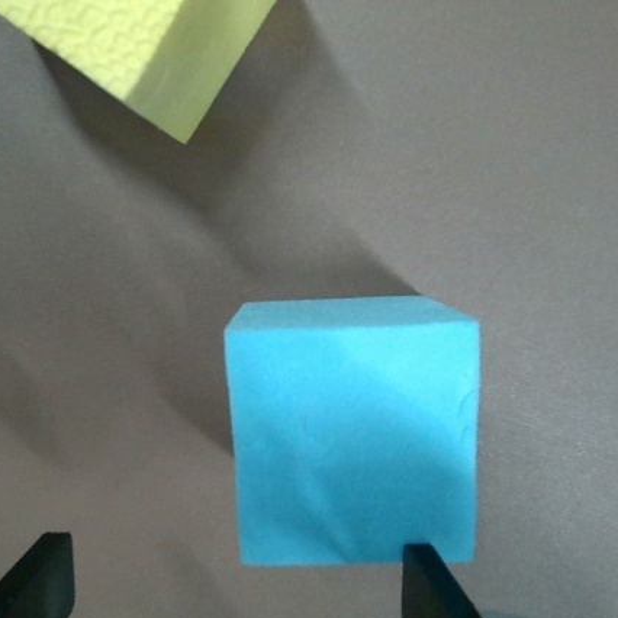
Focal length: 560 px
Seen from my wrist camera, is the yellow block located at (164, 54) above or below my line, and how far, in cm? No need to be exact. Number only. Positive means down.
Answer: -13
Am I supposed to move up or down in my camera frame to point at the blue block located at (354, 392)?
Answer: up
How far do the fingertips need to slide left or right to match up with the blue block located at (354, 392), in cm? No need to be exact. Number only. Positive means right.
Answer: +3
